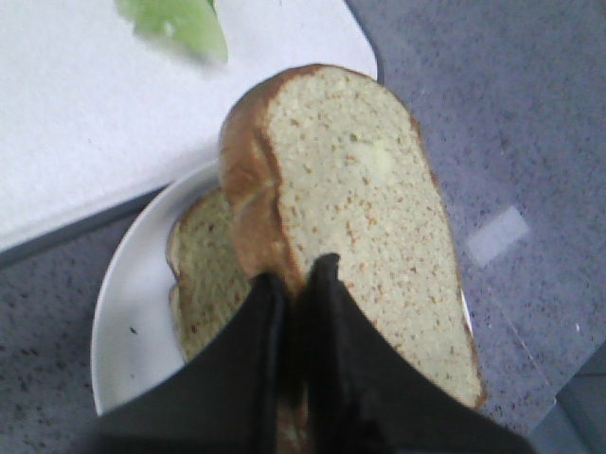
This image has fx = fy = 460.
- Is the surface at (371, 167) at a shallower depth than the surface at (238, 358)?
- no
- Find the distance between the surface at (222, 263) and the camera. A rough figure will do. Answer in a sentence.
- The camera's distance to the surface at (222, 263) comes out to 21 centimeters.
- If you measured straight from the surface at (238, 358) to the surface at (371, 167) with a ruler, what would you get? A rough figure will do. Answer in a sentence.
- The vector from the surface at (238, 358) to the surface at (371, 167) has a length of 9 centimeters.
